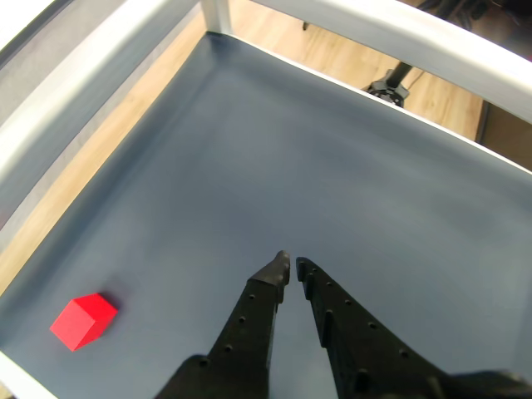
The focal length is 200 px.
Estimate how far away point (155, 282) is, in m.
0.21
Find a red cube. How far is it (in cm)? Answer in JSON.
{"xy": [83, 320], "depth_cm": 17.2}
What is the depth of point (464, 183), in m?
0.24
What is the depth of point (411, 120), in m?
0.26
